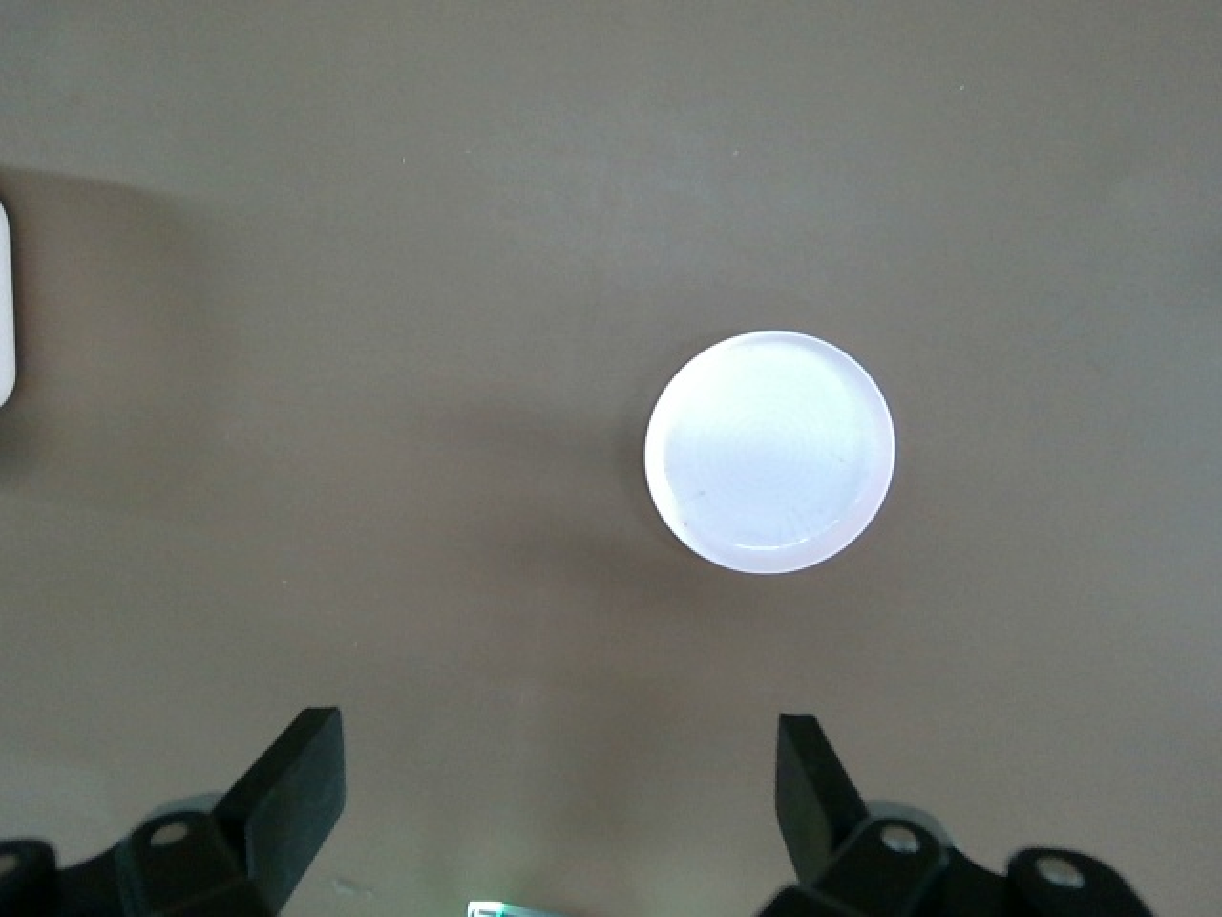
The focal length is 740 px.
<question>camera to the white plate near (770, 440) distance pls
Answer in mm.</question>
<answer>Depth: 561 millimeters.</answer>
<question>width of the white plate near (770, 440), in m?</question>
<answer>That'd be about 0.185 meters.</answer>
